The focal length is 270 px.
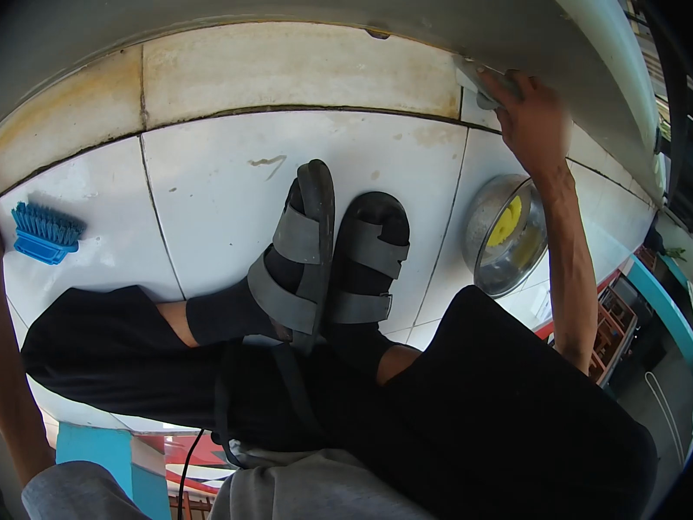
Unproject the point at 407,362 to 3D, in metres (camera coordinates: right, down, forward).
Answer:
(0.064, 0.105, 0.259)

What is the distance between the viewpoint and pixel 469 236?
365 mm

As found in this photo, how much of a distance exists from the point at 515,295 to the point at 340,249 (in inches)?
23.48

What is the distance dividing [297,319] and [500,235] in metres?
0.351

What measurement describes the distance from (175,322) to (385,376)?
26.2 cm

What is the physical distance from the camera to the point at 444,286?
1.610 feet

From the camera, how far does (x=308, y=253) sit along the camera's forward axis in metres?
0.234

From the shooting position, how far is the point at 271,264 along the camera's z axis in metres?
0.262

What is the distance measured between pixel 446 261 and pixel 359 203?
0.221 metres

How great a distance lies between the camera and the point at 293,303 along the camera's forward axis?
274mm

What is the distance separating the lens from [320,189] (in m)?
0.207

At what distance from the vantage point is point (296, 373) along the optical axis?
301 mm

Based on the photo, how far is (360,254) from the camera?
0.317m

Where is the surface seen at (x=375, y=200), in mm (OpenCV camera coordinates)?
(35, -72, 319)

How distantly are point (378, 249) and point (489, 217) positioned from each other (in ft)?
0.537

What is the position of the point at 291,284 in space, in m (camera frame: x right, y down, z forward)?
(-0.055, 0.024, 0.261)

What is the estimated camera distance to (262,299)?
27.7 centimetres
